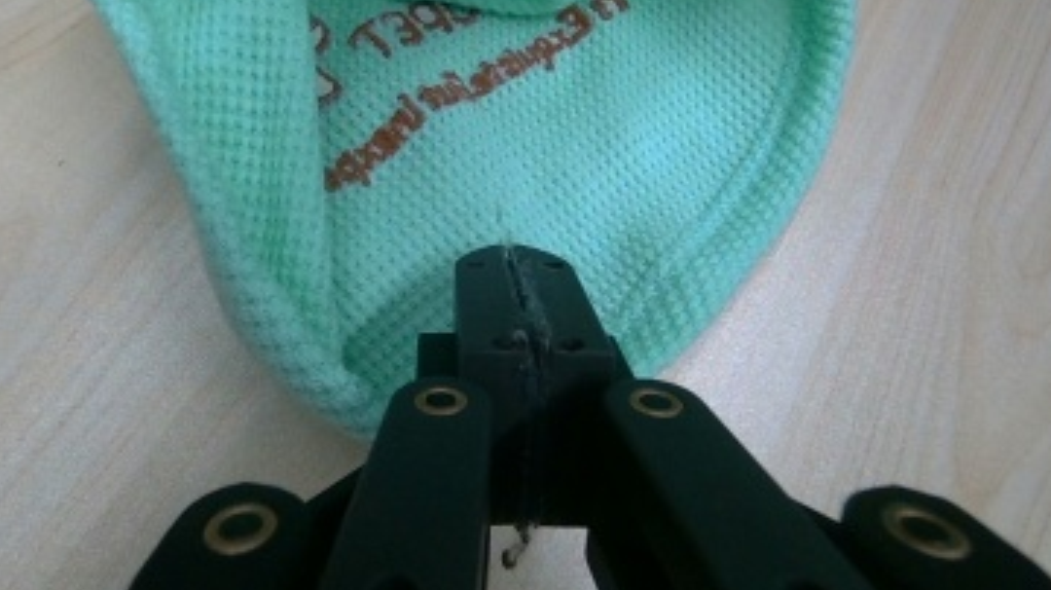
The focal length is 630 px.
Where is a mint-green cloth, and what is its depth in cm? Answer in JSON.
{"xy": [445, 80], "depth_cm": 10.4}
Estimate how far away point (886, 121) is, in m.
0.14
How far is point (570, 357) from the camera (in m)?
0.07
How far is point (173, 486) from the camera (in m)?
0.10
